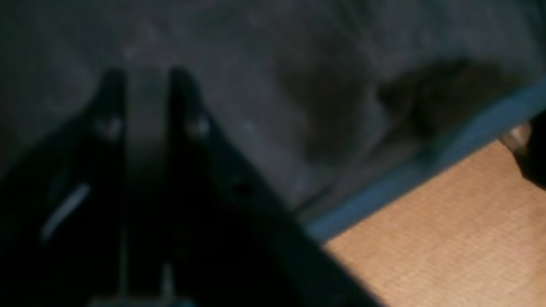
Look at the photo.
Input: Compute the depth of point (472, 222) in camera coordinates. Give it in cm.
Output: That's 117.4 centimeters.
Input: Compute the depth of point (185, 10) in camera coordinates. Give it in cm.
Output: That's 16.5 centimeters.
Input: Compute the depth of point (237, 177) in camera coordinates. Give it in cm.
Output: That's 8.5 centimeters.
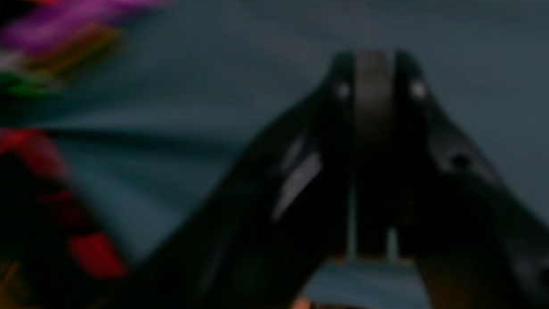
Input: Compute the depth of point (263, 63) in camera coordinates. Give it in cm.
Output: That's 25.1 centimeters.
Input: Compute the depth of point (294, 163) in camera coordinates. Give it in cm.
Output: That's 8.3 centimeters.
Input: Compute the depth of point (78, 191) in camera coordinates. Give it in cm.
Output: That's 24.3 centimeters.
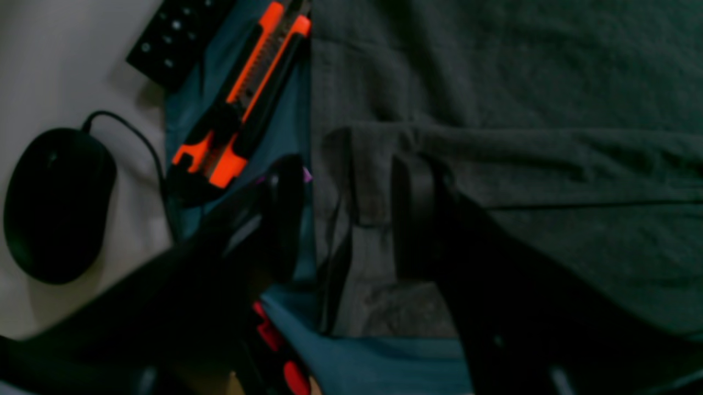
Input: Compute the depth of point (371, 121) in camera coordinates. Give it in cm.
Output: That's 20.4 centimeters.
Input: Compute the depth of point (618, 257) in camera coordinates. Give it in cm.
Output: That's 19.5 centimeters.
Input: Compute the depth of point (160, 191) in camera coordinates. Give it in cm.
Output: That's 21.4 centimeters.
